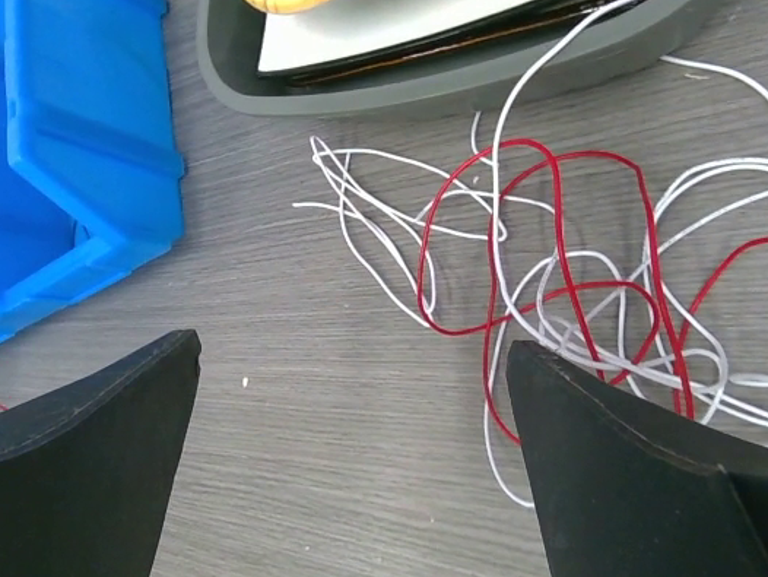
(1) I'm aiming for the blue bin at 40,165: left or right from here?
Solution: left
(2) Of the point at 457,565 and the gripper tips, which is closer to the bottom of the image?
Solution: the point at 457,565
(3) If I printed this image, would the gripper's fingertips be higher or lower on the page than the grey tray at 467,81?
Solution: lower
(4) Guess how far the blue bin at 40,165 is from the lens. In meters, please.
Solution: 0.291 m
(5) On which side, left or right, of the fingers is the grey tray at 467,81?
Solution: right
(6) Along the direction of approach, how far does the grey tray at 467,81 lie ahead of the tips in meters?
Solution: 0.104 m
